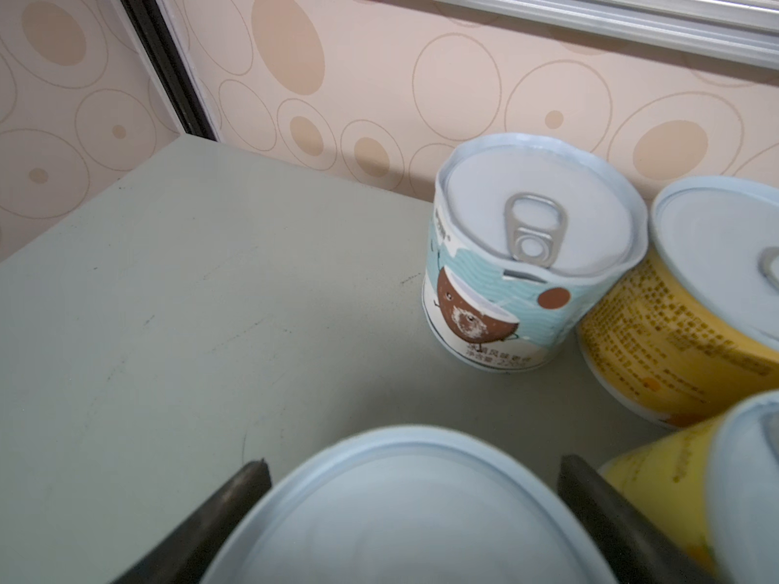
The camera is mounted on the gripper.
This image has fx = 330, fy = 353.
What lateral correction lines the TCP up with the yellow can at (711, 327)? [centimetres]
9.0 centimetres to the right
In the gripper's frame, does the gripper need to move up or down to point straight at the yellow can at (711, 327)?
up
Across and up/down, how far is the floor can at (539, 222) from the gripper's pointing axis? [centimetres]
4.4 centimetres to the right; 5.6 centimetres up
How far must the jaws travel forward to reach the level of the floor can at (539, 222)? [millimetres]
47 millimetres
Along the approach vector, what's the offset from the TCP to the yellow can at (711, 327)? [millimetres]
19 millimetres
